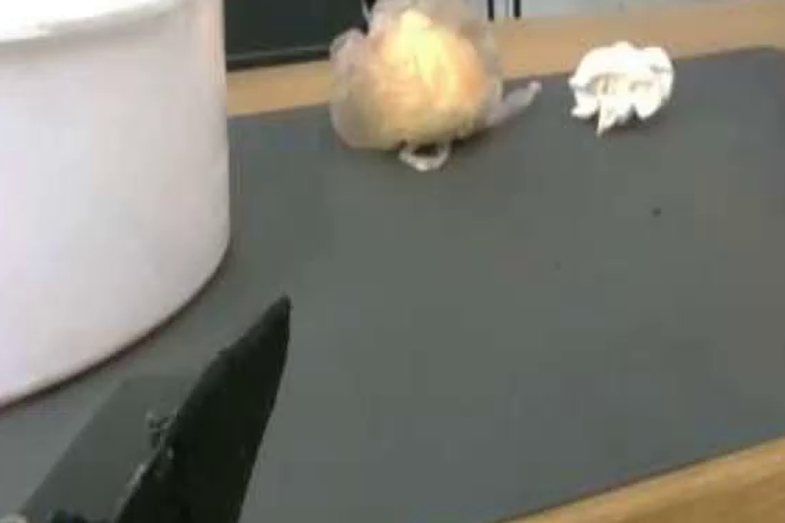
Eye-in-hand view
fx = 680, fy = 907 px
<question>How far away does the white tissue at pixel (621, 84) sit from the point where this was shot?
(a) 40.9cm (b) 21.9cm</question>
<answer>a</answer>
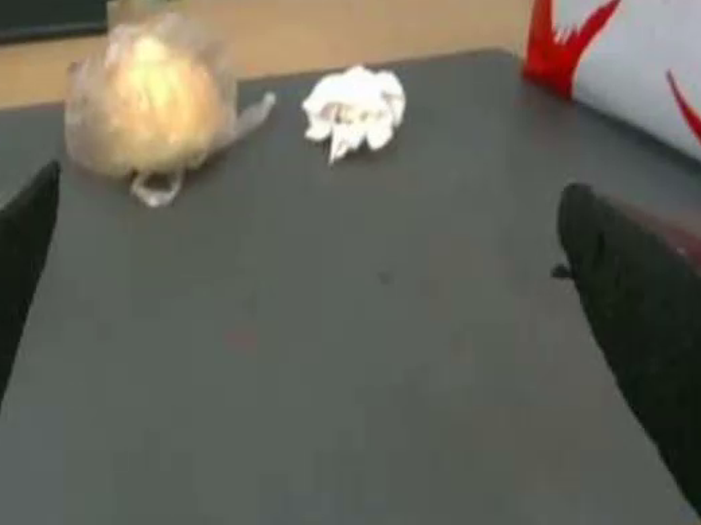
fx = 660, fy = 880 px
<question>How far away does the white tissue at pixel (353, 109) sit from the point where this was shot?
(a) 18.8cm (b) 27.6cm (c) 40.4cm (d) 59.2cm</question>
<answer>c</answer>
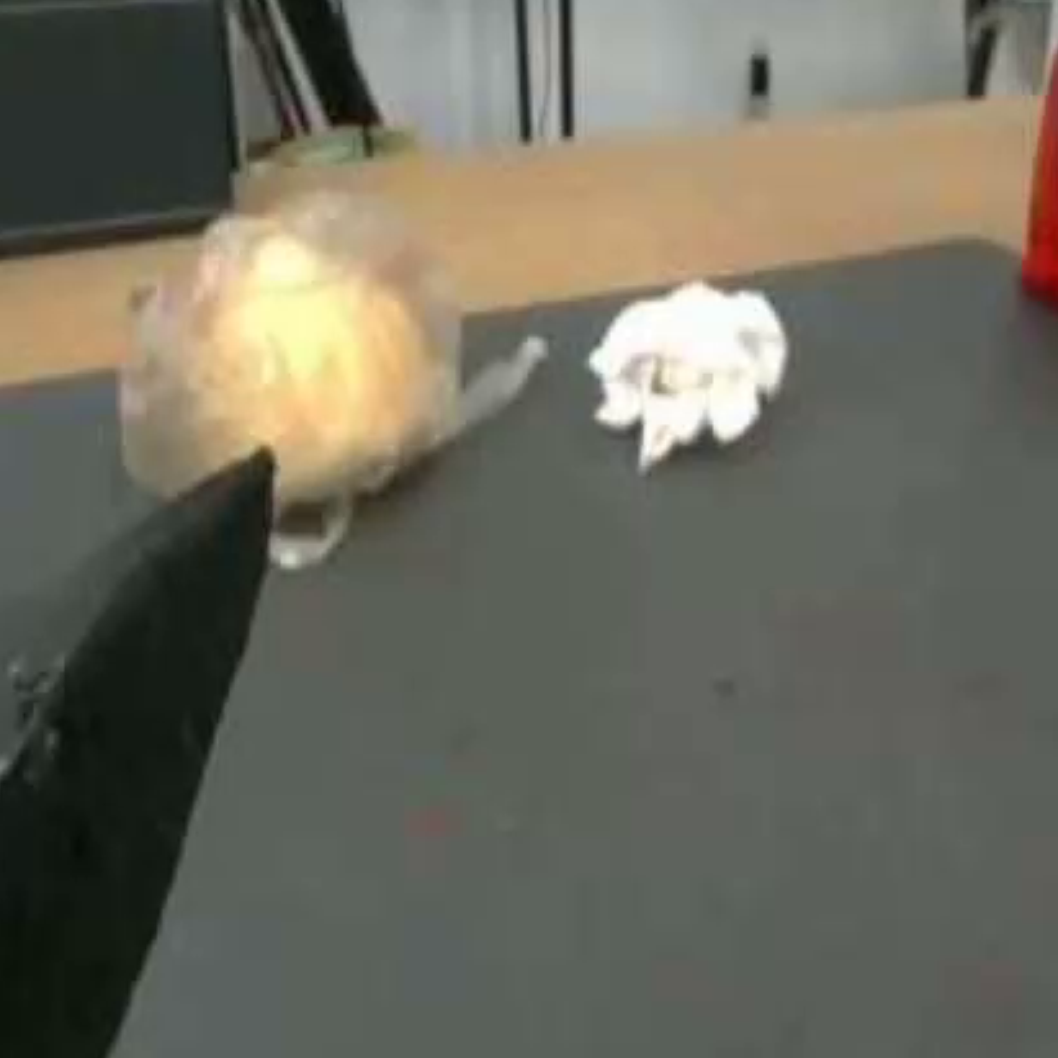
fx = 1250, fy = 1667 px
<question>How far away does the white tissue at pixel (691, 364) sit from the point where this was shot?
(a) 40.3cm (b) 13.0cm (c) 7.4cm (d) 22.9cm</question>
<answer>a</answer>
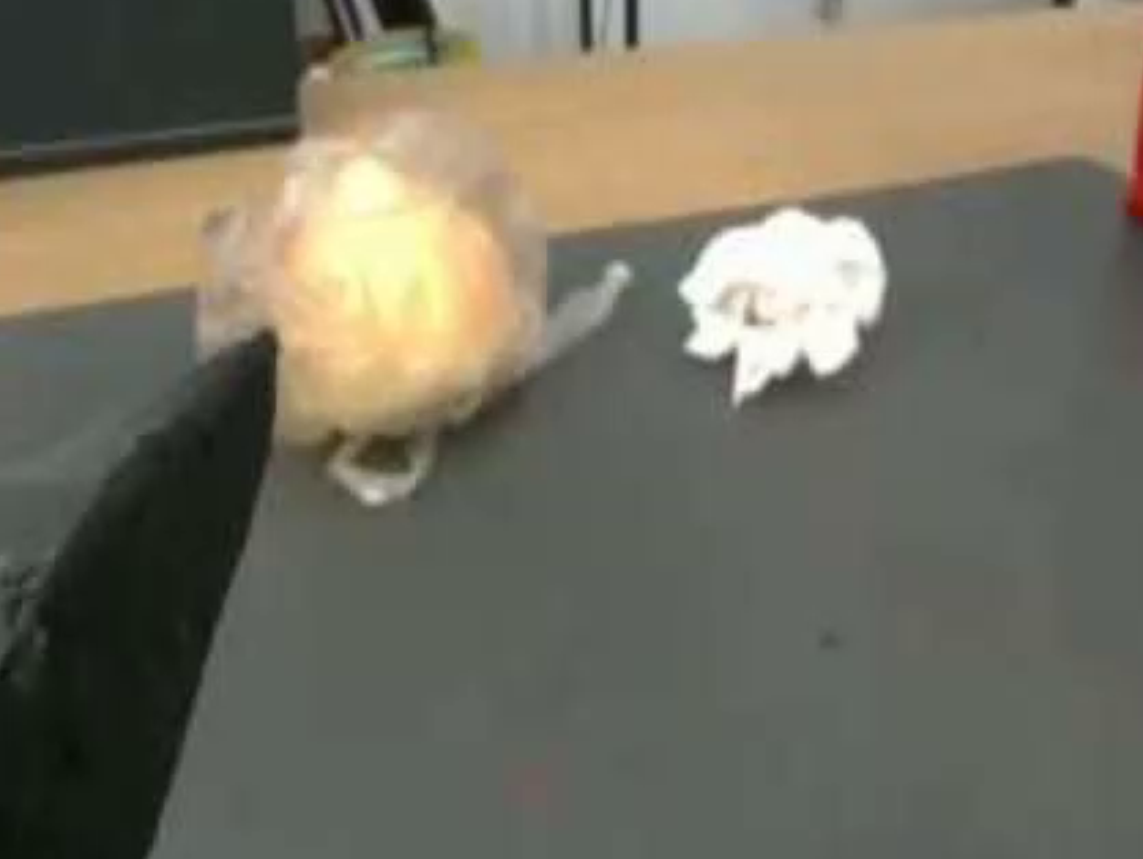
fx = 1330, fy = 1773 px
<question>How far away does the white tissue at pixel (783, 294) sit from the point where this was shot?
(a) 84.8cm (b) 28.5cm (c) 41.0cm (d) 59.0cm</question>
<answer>c</answer>
